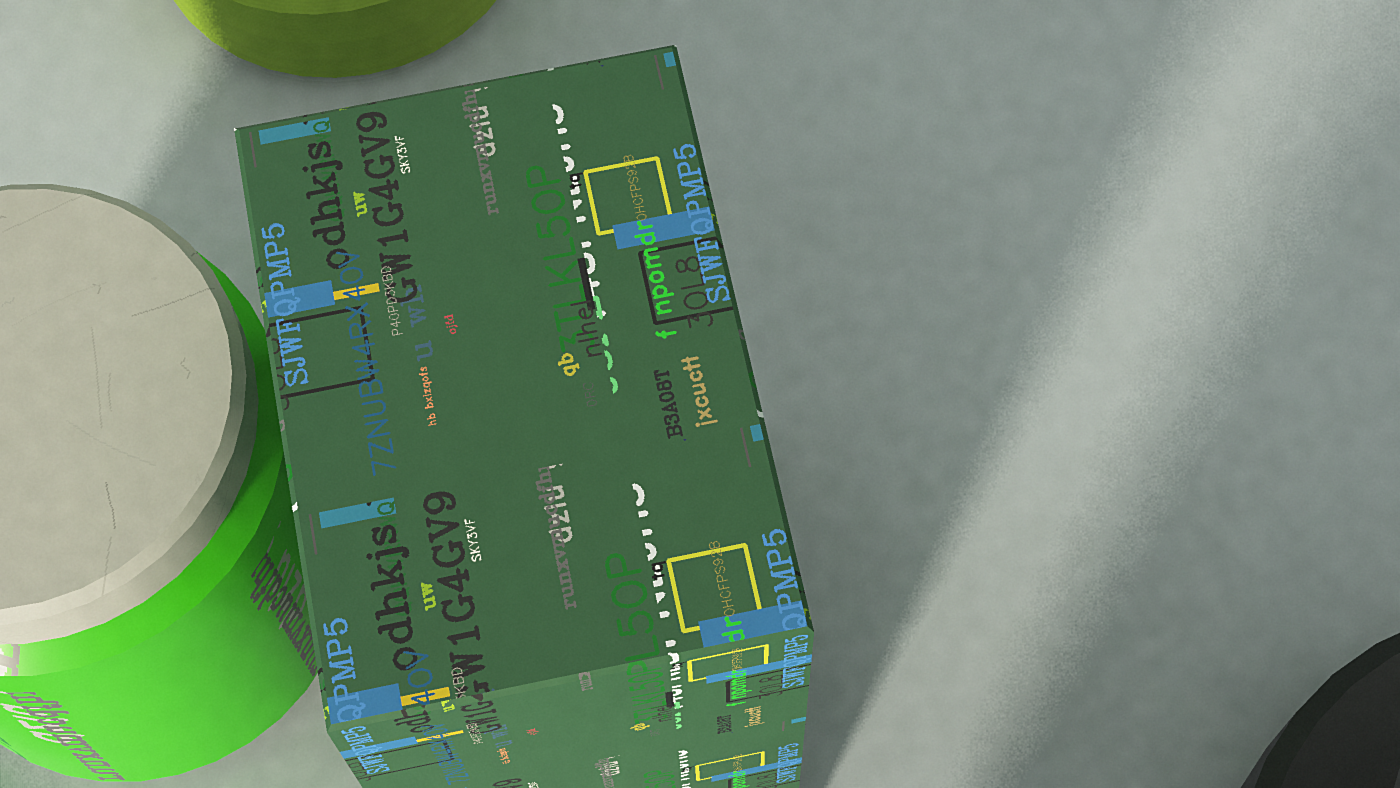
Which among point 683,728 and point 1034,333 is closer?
point 683,728

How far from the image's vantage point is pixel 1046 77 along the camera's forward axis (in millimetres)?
540

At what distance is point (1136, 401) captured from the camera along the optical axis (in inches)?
20.09

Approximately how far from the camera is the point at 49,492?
39.6 cm

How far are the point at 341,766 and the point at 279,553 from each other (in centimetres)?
7.0

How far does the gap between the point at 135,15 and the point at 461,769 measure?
25.2cm

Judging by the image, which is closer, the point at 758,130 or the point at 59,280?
the point at 59,280

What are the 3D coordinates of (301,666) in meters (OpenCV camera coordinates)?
(-0.078, 0.053, 0.473)

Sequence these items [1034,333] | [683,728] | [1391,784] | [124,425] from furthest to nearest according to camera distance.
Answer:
1. [1034,333]
2. [1391,784]
3. [124,425]
4. [683,728]

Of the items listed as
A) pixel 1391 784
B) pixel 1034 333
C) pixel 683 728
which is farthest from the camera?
pixel 1034 333

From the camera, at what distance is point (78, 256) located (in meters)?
0.412

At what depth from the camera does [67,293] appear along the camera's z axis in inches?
16.11

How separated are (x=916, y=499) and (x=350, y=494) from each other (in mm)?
187

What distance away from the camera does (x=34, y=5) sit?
551 millimetres

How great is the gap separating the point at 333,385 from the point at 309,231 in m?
0.025

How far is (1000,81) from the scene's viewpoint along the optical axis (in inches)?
21.23

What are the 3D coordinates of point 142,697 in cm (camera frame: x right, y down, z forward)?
(-9.9, 5.4, 43.0)

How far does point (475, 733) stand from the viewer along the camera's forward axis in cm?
34.5

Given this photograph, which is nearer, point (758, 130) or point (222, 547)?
point (222, 547)

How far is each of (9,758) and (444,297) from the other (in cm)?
18.8

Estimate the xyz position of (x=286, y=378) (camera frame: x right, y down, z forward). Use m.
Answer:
(-0.059, -0.002, 0.348)

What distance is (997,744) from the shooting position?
19.02 inches

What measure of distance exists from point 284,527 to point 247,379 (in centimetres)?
3.5
